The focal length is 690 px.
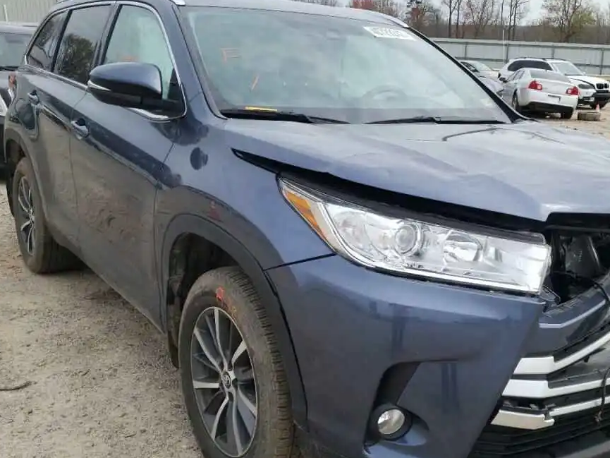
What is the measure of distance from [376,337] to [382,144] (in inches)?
28.7

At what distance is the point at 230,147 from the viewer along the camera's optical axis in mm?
2460

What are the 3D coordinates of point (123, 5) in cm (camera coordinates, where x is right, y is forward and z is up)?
(-91, 364, 112)

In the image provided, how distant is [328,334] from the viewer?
78.3 inches

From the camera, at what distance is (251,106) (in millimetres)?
2744

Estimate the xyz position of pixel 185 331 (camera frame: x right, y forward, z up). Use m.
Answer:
(-0.46, 2.73, -0.40)

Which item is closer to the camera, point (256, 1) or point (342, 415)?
point (342, 415)

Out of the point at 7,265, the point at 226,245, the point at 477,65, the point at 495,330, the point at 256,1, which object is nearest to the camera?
the point at 495,330

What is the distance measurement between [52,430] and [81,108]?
163 cm

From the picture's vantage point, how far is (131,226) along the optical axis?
312cm

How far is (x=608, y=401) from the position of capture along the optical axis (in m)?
2.06

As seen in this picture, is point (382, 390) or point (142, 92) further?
point (142, 92)

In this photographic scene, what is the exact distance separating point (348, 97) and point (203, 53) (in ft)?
2.05

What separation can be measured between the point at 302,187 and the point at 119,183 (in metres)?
1.32

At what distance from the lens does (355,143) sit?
2317mm

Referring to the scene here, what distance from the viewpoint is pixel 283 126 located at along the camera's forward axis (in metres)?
2.54

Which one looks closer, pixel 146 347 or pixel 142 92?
pixel 142 92

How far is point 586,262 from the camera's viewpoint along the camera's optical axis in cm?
227

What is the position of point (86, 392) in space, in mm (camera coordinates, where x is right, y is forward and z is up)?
(-1034, 3363, -779)

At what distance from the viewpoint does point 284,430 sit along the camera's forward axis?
2.24m

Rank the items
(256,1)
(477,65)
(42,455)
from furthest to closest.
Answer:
(477,65), (256,1), (42,455)

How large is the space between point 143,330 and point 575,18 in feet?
239

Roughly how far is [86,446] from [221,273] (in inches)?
41.4
